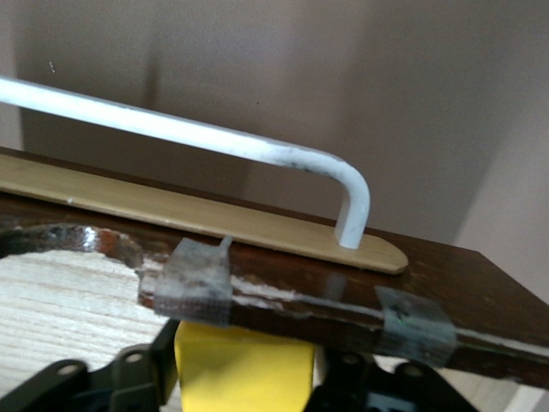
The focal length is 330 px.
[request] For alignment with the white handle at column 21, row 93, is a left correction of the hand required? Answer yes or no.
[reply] Yes.
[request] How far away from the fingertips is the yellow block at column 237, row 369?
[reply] About 5.1 centimetres.
